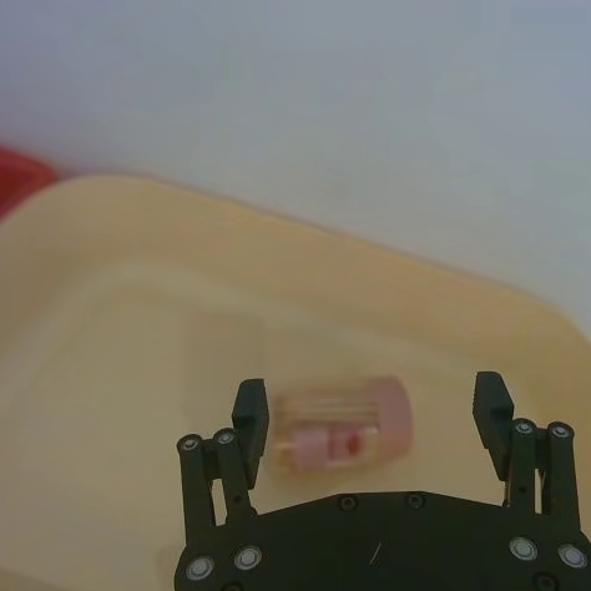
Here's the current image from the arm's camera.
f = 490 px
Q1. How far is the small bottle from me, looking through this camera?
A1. It's 0.279 m away.

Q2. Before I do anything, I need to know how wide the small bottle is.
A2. I'd estimate 0.049 m.

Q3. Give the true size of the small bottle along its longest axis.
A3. 0.085 m, roughly.

